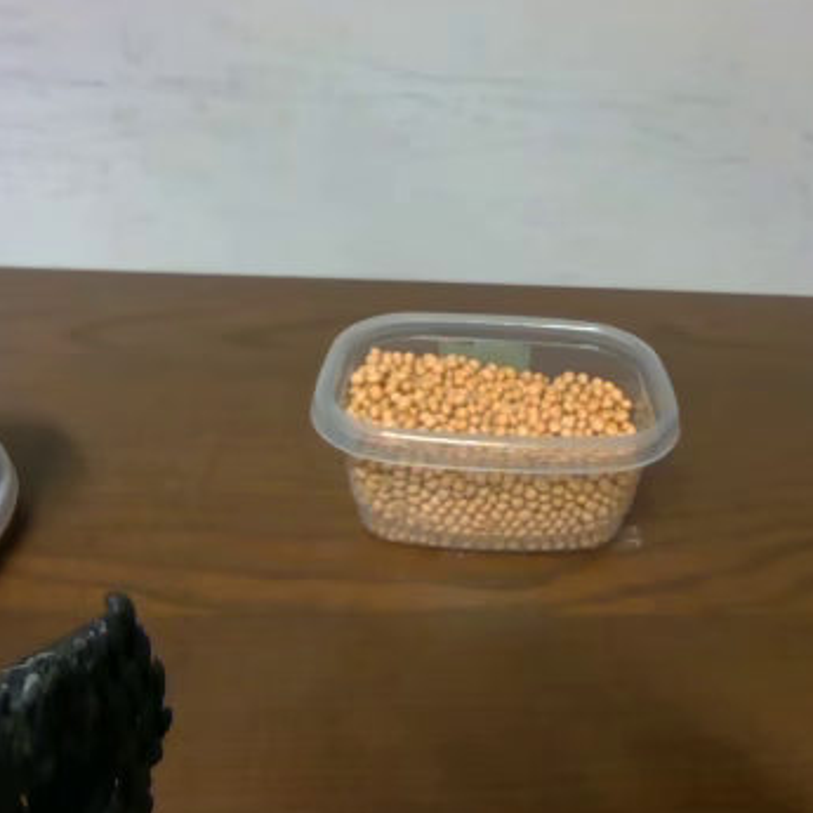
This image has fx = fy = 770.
Straight-line distance, gripper fingertips to the beans at (486, 399)? 268mm
